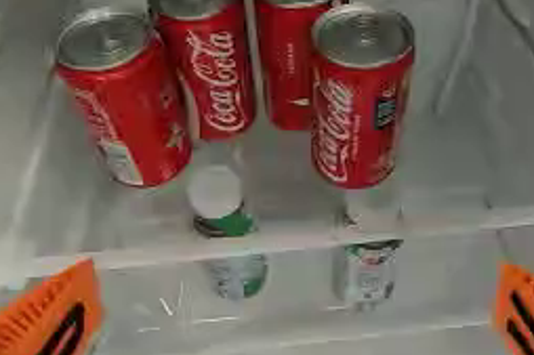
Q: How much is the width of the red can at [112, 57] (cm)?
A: A gripper closing on the red can at [112, 57] needs an opening of about 5.4 cm.
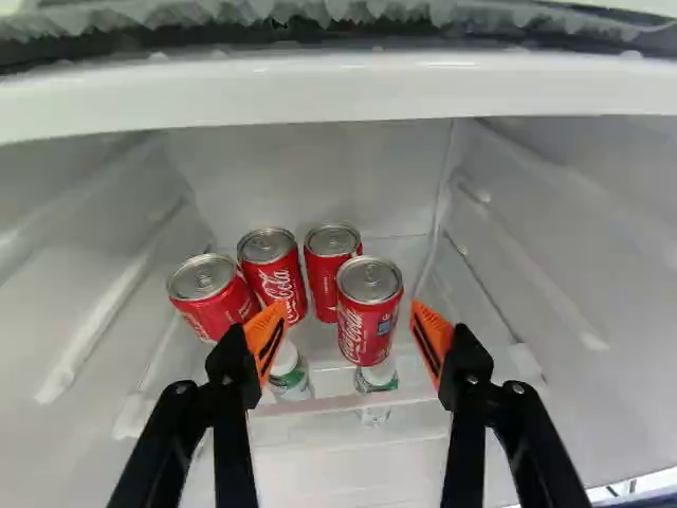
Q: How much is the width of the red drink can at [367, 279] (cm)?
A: A gripper closing on the red drink can at [367, 279] needs an opening of about 4.8 cm.
